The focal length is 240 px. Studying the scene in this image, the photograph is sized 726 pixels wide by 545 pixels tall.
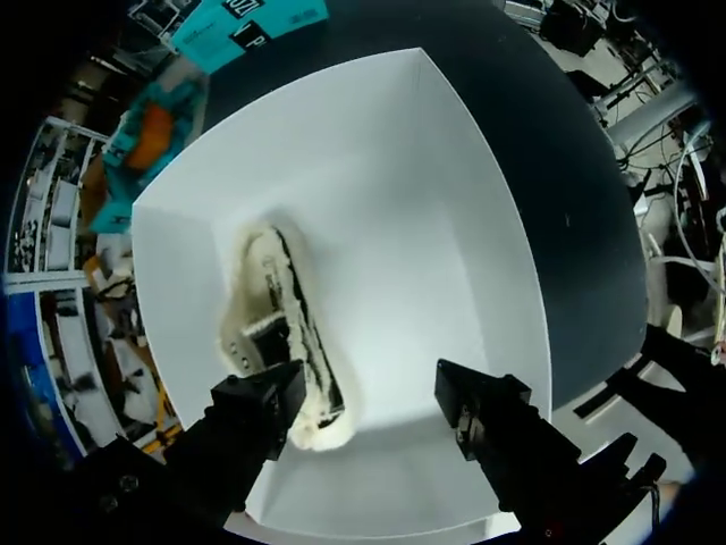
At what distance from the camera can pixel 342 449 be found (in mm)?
259

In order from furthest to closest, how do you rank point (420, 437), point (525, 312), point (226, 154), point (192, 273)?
point (420, 437), point (192, 273), point (226, 154), point (525, 312)

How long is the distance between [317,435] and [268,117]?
29.1 centimetres

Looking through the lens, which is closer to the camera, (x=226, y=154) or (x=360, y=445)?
(x=226, y=154)

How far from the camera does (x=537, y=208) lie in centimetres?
23.2

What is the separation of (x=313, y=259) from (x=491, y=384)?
22.3 centimetres

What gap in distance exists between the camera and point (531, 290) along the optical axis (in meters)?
0.12

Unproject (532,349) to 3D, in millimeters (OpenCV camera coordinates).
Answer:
(110, 47, 130)

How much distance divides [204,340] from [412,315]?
23.0cm

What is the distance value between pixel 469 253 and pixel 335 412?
21.0 centimetres

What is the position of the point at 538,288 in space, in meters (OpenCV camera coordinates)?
(0.093, 0.005, 0.108)

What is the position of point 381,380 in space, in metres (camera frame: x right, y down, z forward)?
(0.014, 0.116, 0.256)

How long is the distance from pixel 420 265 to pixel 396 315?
0.192 feet

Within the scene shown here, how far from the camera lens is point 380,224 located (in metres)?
0.25

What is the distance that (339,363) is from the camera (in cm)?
26.0

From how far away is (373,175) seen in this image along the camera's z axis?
0.823 feet

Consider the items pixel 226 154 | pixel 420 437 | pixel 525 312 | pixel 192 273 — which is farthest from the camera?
pixel 420 437

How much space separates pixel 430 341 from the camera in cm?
24.9

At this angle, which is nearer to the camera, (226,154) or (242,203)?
(226,154)

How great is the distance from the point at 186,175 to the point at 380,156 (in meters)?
0.21

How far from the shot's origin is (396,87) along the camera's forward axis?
150mm

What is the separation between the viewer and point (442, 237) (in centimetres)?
24.5
